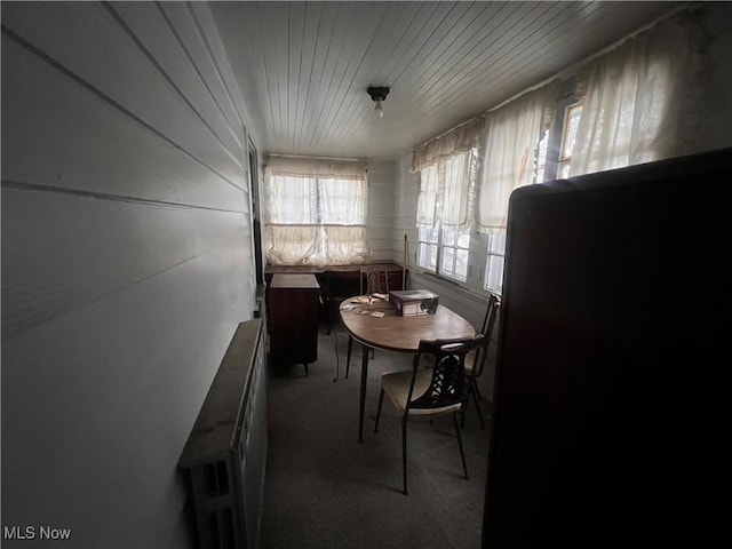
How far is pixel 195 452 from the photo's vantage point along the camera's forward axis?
2.29 ft

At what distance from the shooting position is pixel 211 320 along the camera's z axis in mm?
982

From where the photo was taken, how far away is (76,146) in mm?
350

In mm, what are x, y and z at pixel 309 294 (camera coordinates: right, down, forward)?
(-525, 186, 2562)

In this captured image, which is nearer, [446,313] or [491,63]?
[491,63]

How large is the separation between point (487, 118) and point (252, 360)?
261 cm

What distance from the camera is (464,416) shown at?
7.28ft

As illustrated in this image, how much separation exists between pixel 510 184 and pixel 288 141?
105 inches

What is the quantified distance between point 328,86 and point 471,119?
55.1 inches

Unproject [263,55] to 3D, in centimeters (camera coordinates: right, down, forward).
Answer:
(-59, -126, 159)

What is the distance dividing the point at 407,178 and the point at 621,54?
290 cm

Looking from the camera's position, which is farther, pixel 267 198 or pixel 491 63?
pixel 267 198

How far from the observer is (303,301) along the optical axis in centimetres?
257

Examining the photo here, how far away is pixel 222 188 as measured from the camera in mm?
1230

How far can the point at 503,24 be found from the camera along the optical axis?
4.30 feet

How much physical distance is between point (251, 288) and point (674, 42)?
109 inches

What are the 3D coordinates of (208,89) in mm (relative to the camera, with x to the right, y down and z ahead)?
(-604, -710, 1062)

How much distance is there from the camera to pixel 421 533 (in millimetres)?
1358

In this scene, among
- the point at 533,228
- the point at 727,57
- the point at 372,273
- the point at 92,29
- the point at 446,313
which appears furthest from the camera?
the point at 372,273

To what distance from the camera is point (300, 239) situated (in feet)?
14.3

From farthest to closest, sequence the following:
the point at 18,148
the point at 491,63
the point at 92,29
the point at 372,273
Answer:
the point at 372,273 → the point at 491,63 → the point at 92,29 → the point at 18,148

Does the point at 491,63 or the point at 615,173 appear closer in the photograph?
the point at 615,173

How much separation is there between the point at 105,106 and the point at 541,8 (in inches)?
65.4
